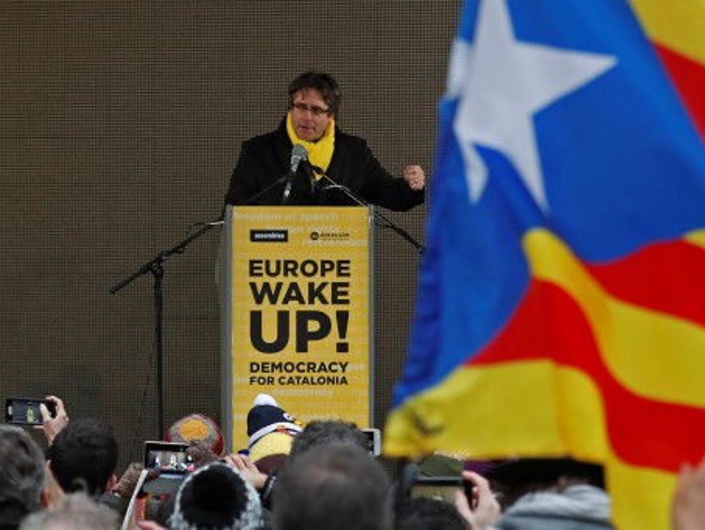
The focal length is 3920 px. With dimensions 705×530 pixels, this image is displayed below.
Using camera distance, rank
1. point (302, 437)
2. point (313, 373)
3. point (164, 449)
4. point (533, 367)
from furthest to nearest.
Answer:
point (313, 373) → point (164, 449) → point (302, 437) → point (533, 367)

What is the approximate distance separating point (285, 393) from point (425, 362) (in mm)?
9364

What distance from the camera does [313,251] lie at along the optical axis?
16.7 m

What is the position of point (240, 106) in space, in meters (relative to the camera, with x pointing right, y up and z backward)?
(-0.69, 0.97, -24.09)

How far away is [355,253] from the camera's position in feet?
54.8

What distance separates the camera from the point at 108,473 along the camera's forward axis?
36.8 feet

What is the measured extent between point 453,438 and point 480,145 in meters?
0.77

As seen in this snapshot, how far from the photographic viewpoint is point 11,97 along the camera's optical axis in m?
24.1

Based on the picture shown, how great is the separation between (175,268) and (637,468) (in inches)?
684

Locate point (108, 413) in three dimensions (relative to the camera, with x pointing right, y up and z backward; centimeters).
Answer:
(-148, -90, -2382)

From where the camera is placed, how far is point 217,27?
2412 cm

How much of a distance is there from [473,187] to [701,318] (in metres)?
0.55

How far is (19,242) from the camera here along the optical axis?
2411cm

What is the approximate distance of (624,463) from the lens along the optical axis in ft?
22.7

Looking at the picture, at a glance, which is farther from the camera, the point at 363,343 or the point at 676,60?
the point at 363,343

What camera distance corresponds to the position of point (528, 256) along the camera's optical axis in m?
7.29

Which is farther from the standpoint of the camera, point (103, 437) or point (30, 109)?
point (30, 109)

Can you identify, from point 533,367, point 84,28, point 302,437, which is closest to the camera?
point 533,367

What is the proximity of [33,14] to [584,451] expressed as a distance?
17.4 metres

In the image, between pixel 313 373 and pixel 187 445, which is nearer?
pixel 187 445

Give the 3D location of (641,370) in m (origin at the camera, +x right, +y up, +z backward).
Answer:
(0.52, -0.19, -7.08)

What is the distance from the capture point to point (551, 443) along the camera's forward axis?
7027mm

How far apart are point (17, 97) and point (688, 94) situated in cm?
1688
